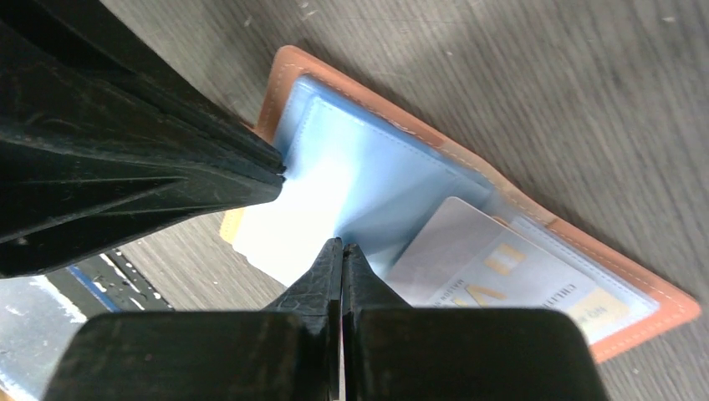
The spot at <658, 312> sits 11.9 centimetres from the camera.
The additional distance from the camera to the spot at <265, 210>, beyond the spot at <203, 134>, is 5.0 centimetres.
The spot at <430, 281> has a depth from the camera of 13.4 centimetres.
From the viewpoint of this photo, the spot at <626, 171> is 10.4 centimetres away.
